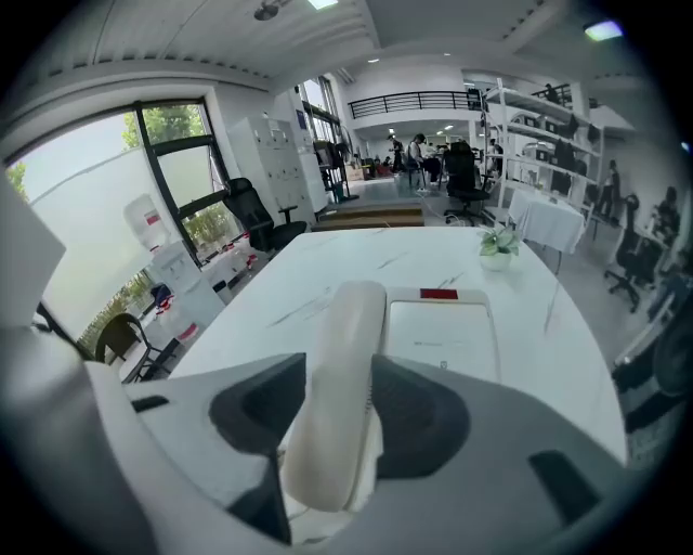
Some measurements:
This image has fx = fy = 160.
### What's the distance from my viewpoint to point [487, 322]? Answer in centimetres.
About 12.1 cm

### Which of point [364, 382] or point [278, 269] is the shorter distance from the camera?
Point [364, 382]

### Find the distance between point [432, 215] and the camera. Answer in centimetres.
About 241.0 cm

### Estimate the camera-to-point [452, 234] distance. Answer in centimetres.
About 37.3 cm

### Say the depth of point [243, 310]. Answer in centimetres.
About 30.7 cm

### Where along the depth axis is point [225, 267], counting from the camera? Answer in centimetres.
About 170.2 cm

